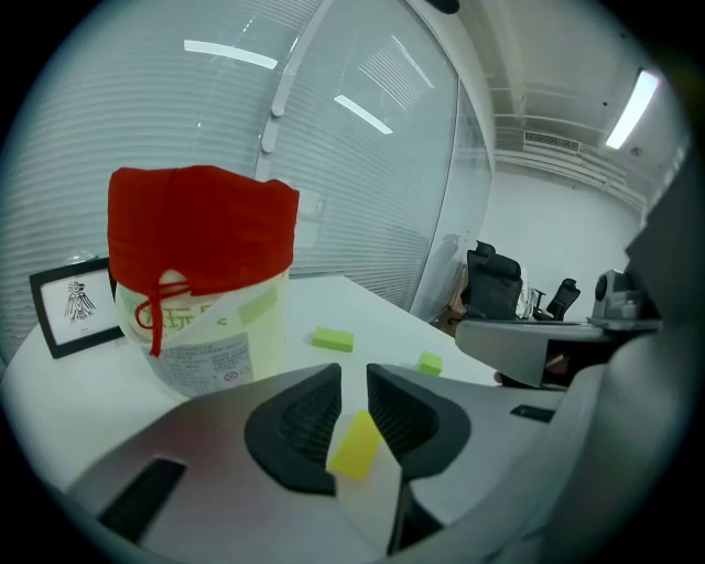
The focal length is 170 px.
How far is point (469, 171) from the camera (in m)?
1.21
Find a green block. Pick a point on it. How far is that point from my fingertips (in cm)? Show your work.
Where the fingertips would meet: at (362, 356), depth ≈ 11.0 cm
Green block: at (334, 339), depth ≈ 23.4 cm
Forward = object depth - fingertip depth = 23.4 - 11.0 = 12.4 cm
Right of the fingertips ≈ -3.3 cm
Down from the fingertips ≈ 3.3 cm
Straight-line distance = √(forward² + right² + down²) = √(12.4² + (-3.3)² + 3.3²) = 13.2 cm
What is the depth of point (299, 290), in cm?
39.2
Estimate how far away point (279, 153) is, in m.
0.33
